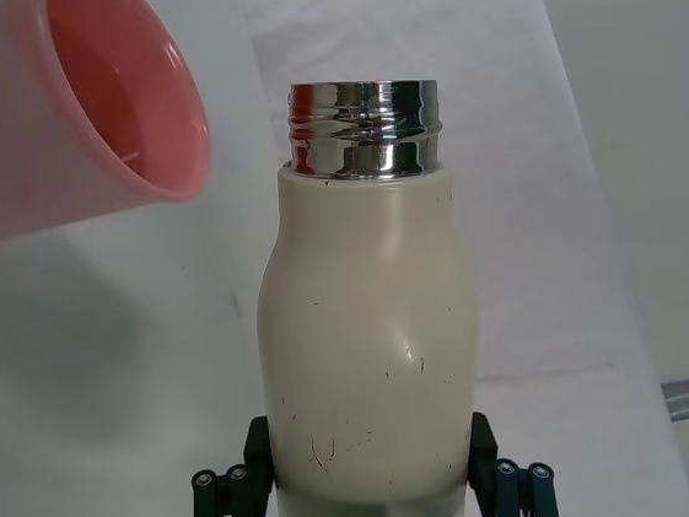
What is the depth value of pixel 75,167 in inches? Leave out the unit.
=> 4.6
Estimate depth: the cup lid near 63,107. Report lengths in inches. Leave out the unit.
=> 4.2
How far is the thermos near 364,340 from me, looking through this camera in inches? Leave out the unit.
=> 4.8
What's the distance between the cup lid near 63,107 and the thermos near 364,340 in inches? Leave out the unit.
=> 3.4
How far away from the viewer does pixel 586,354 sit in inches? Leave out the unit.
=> 18.8
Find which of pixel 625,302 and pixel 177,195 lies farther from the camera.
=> pixel 625,302
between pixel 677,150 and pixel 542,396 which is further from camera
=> pixel 677,150
